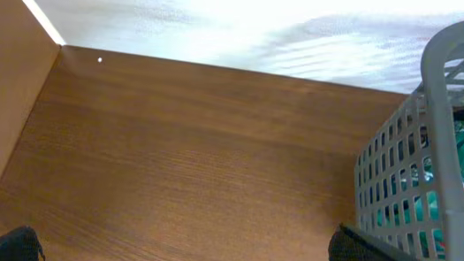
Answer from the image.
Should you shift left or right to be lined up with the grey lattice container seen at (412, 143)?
right
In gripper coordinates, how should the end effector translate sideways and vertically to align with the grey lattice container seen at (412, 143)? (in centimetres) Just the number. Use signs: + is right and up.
(24.5, -7.0)
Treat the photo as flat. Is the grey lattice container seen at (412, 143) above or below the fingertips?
above
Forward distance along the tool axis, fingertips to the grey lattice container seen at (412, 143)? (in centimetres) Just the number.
21.3
